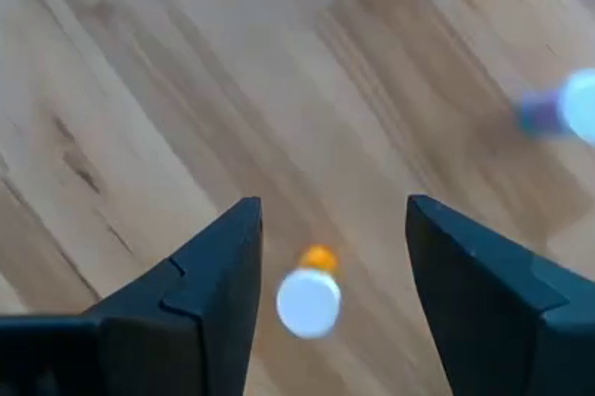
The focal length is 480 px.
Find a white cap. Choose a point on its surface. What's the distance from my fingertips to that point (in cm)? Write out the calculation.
Where the fingertips would meet: pixel (342, 215), depth ≈ 10.9 cm
White cap: pixel (308, 292), depth ≈ 20.0 cm
Forward = object depth - fingertip depth = 20.0 - 10.9 = 9.1 cm
Right of the fingertips ≈ -0.5 cm
Down from the fingertips ≈ 4.8 cm
Straight-line distance = sqrt(forward^2 + right^2 + down^2) = sqrt(9.1^2 + (-0.5)^2 + 4.8^2) = 10.3 cm
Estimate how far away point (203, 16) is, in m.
0.27
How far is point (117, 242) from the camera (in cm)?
27.5
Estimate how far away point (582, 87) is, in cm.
18.8
